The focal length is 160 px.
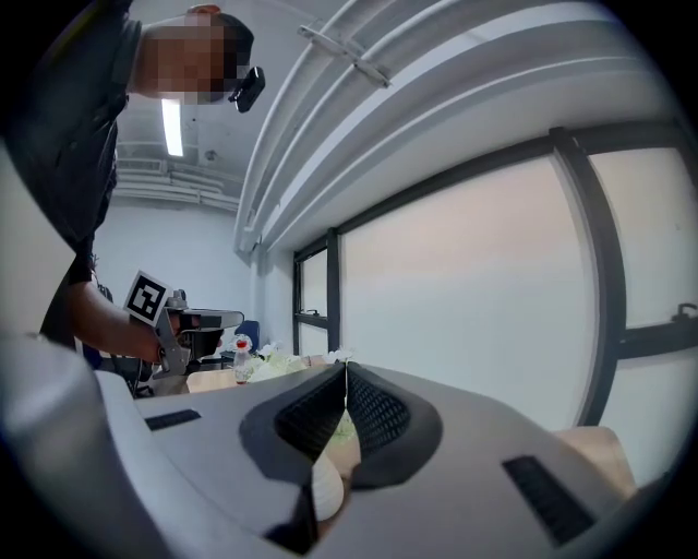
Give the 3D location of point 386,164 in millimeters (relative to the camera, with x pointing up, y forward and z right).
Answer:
(573, 699, 189)

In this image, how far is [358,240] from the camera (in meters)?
1.27

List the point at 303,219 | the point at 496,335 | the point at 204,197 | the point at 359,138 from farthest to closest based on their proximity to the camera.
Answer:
the point at 204,197 → the point at 303,219 → the point at 359,138 → the point at 496,335

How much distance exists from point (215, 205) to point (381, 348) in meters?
2.96

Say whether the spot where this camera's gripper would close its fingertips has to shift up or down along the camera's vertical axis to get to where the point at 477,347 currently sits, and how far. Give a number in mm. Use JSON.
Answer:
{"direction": "down", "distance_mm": 247}

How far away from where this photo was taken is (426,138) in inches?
20.51

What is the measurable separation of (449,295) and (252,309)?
96.13 inches

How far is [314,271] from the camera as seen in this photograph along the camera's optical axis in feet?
5.82

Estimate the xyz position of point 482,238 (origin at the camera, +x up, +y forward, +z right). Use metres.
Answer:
(0.194, 0.616, 0.610)

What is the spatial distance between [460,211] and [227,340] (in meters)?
3.06

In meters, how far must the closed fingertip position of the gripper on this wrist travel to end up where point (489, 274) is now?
0.79

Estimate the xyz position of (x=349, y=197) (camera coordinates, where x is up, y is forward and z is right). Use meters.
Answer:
(0.540, 0.991, 0.009)

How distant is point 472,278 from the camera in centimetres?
64.9

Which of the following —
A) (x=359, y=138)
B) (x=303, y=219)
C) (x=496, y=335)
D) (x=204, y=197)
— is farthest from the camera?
(x=204, y=197)

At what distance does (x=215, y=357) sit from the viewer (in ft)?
6.39

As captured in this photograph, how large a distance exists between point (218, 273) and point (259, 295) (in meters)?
0.75

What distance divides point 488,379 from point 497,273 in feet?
1.55

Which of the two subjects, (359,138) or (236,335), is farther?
(236,335)

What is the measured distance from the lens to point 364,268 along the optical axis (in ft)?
3.94

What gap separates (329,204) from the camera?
3.509 ft

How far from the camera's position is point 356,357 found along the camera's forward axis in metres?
1.21

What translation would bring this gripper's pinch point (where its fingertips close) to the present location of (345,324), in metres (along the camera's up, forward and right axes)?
(-0.308, 1.233, -0.017)

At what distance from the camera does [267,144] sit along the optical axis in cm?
70.9

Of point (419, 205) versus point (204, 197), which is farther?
point (204, 197)

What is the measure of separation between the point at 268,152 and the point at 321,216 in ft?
1.92

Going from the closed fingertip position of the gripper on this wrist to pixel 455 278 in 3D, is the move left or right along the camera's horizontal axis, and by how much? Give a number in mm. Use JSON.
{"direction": "right", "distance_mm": 523}
